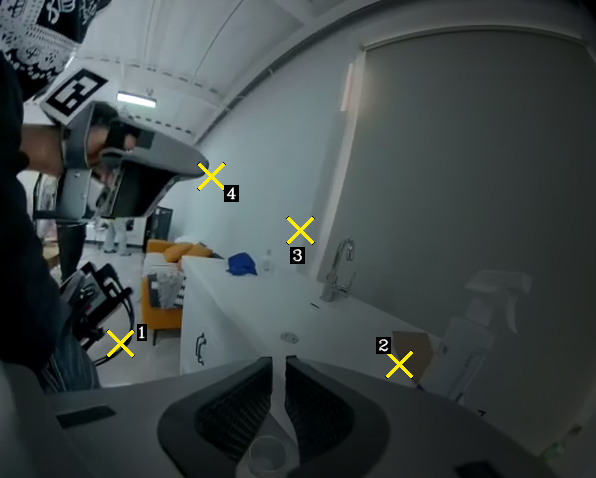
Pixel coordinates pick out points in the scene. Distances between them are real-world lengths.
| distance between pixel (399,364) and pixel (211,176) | 268.7cm |
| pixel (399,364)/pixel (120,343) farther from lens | pixel (120,343) |
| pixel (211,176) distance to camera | 227.3cm |
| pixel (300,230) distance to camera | 95.0cm |
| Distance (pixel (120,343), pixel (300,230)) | 149.3cm |
